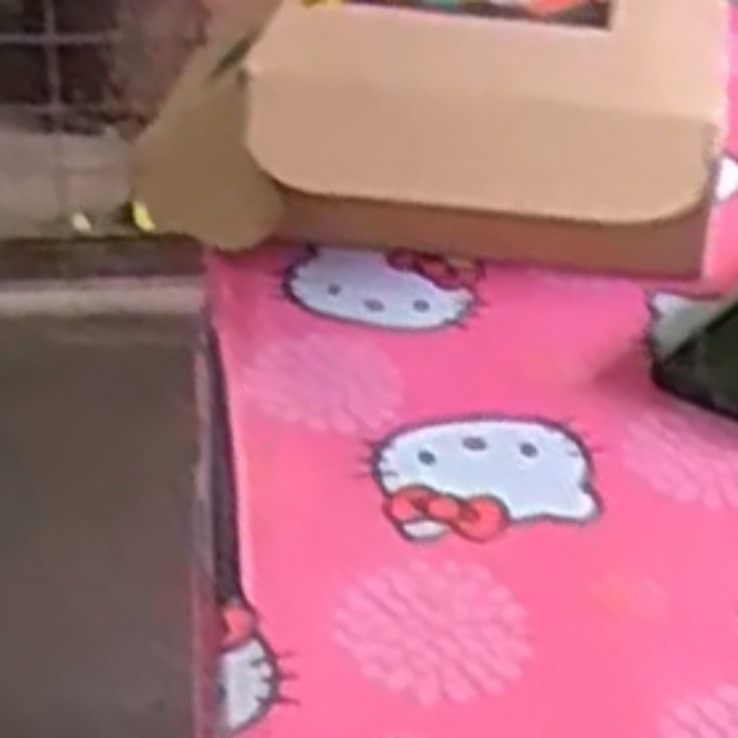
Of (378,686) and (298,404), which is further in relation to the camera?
(298,404)

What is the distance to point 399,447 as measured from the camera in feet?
2.318

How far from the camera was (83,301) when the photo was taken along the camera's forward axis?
1539mm

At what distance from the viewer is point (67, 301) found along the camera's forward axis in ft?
5.038

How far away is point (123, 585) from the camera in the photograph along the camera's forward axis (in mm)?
1630

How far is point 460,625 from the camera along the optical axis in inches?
24.30

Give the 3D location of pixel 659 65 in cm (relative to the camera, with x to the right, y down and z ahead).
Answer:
(13.4, -14.1, 86.5)

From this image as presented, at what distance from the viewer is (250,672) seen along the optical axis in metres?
0.599

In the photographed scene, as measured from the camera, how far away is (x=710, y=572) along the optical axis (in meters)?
0.644

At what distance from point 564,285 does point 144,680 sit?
95.3cm

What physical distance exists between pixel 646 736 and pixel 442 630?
79 millimetres

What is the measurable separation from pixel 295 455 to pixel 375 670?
12.1 cm

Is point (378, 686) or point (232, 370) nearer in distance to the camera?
point (378, 686)

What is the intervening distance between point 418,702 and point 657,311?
0.256 meters

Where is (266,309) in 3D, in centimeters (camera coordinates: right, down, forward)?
(-4.2, -2.5, 78.8)

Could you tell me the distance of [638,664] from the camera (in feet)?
1.968

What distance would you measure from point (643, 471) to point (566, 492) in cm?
3.4

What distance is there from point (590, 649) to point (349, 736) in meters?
0.084

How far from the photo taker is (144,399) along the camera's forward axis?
156.4 cm

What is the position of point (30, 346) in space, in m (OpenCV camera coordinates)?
(-0.270, -0.018, 1.555)
